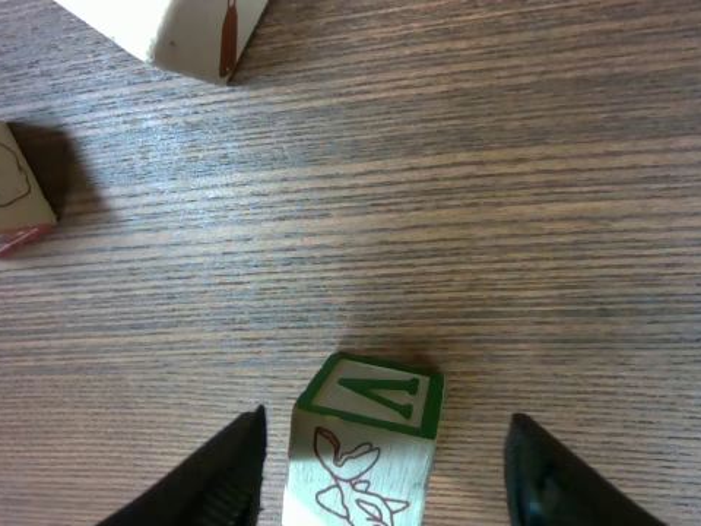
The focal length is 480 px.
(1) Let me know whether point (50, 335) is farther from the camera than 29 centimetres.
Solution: Nope.
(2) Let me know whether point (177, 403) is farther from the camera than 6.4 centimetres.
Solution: Yep.
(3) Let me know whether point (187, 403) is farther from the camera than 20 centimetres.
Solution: Nope.
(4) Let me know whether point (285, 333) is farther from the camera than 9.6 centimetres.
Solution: Yep.
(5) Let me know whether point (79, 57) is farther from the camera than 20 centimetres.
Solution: Nope.
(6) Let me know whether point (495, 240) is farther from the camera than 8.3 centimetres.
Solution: Yep.
